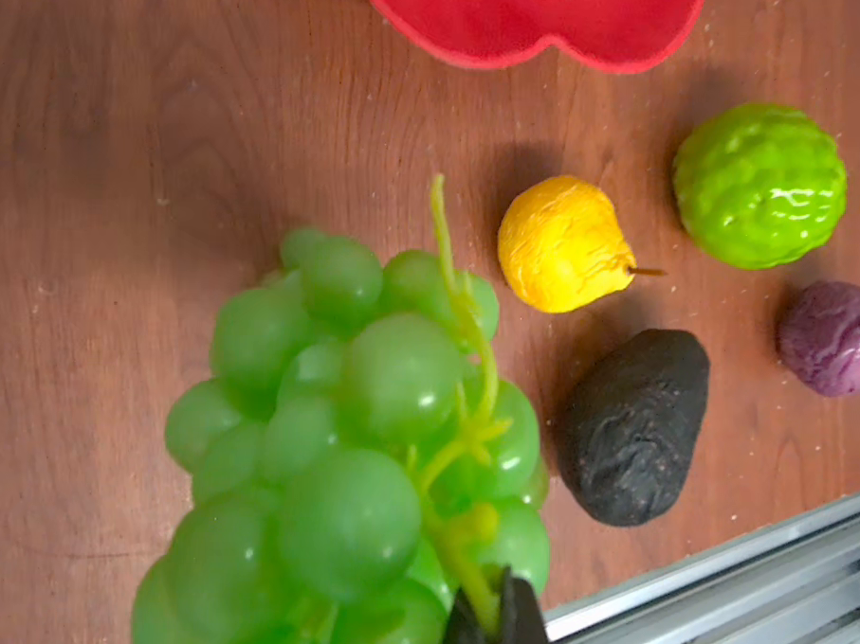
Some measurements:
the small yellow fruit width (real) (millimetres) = 50
